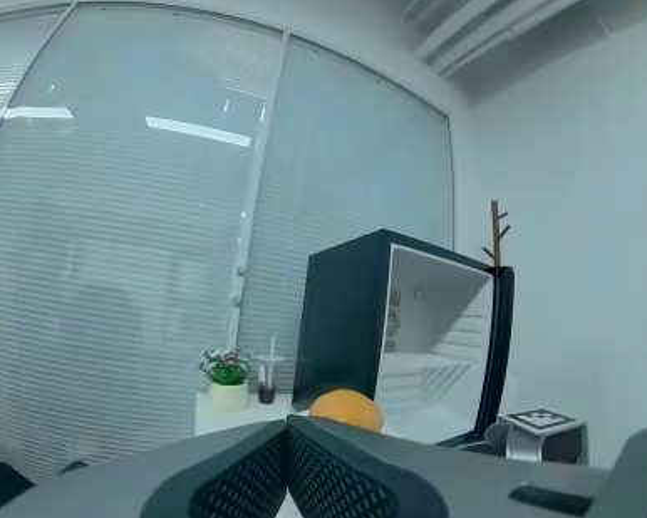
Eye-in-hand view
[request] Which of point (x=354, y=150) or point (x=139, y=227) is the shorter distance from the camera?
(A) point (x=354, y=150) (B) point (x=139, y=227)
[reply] (B) point (x=139, y=227)
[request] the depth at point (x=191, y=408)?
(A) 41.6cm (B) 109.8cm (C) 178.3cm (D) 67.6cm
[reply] (D) 67.6cm
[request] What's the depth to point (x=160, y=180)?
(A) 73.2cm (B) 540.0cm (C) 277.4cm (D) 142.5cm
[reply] (A) 73.2cm
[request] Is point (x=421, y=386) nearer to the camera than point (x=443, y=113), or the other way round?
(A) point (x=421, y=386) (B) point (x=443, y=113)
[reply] (A) point (x=421, y=386)
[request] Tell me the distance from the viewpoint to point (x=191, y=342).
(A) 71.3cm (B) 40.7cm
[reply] (A) 71.3cm
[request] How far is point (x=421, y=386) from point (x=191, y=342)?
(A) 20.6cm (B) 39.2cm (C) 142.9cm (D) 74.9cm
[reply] (D) 74.9cm
